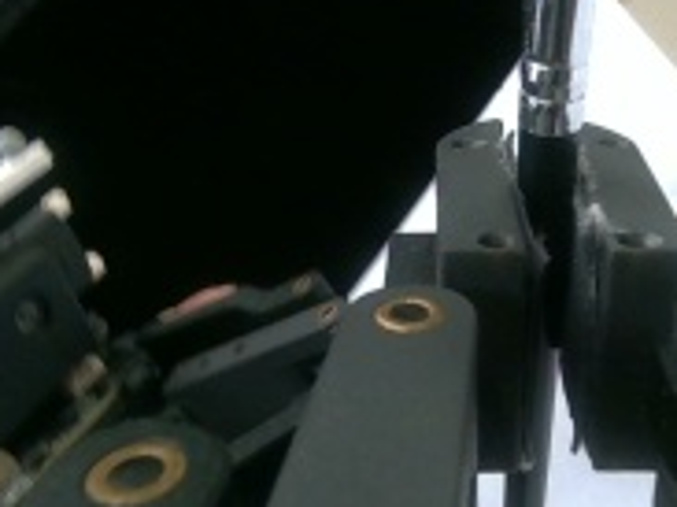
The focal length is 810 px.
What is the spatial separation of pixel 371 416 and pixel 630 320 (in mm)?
31

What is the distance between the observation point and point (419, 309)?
78mm

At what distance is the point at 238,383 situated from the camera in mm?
184

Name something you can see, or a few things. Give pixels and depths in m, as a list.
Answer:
- silver ferrule (553, 9): 0.086 m

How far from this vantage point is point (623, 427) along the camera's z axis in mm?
82

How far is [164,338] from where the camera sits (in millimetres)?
206

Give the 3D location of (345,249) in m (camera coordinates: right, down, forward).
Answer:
(0.014, -0.006, 1.118)

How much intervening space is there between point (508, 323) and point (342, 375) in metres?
0.022

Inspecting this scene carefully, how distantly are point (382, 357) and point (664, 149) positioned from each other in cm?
29.6

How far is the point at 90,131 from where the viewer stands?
3.442 ft

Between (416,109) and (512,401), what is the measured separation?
1044mm

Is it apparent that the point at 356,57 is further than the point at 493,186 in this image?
Yes

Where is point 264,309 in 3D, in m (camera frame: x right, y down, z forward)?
(-0.016, 0.013, 0.195)

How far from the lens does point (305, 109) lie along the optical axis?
107.7 cm

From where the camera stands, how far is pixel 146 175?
1065 millimetres

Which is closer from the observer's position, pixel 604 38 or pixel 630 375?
pixel 630 375

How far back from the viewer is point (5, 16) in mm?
1000

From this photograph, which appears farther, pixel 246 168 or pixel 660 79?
pixel 246 168
